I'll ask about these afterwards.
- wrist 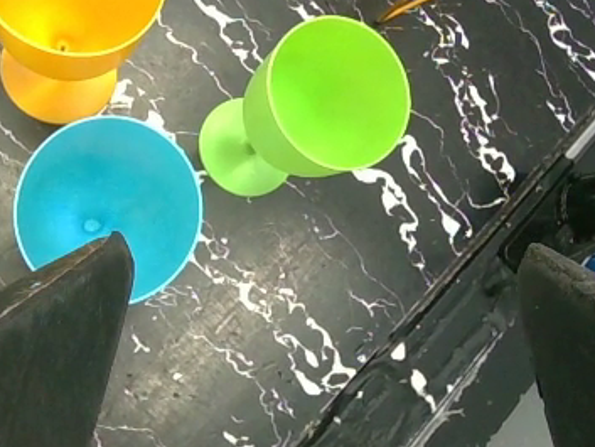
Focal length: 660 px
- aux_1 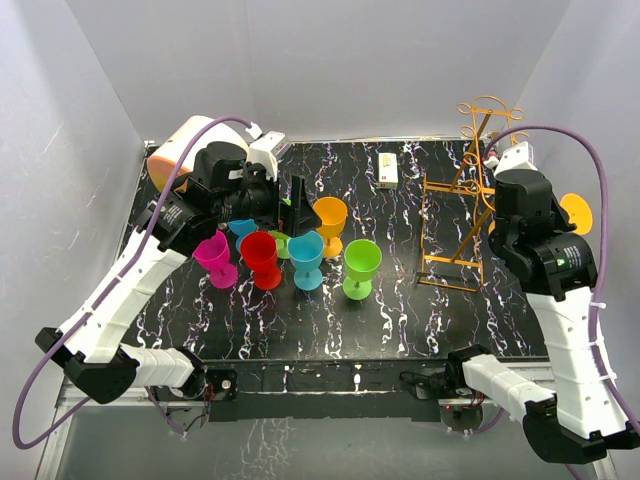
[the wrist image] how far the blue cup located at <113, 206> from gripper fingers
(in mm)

272mm

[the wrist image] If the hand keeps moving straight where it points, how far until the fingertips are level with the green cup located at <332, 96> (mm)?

211mm

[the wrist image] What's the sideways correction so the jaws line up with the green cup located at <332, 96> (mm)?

Right: 3mm

